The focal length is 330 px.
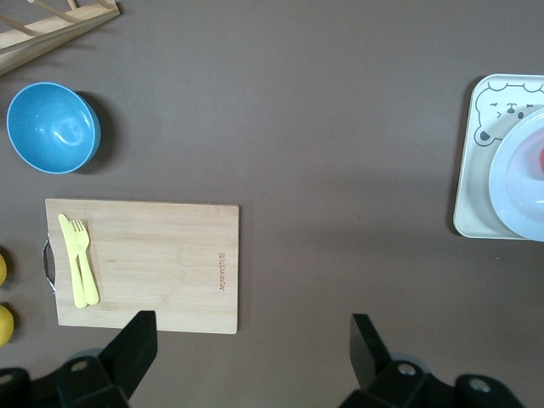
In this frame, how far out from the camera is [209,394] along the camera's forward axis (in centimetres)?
63.9

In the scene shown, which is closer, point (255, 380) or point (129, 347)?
point (129, 347)

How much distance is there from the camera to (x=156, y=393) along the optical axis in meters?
0.640

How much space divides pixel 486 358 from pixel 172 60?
76.9cm

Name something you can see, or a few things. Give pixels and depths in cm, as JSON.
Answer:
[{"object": "plate", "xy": [514, 182], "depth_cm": 55.2}]

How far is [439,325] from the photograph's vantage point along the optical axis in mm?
605

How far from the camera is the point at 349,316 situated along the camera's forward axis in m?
0.604

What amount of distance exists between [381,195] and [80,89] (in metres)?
0.526

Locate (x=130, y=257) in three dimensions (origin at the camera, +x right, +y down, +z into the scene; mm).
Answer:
(-252, 88, 573)

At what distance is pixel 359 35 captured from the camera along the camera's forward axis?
51.1 cm

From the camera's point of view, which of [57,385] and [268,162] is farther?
[268,162]

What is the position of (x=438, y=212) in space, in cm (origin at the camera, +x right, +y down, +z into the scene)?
(28.1, 0.8, 56.4)

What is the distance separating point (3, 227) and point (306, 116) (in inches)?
22.14

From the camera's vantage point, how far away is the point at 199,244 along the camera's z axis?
566 millimetres

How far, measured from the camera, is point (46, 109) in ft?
1.681

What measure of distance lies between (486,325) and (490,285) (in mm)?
80

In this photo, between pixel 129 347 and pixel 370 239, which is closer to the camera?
pixel 129 347

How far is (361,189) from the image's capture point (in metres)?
0.558
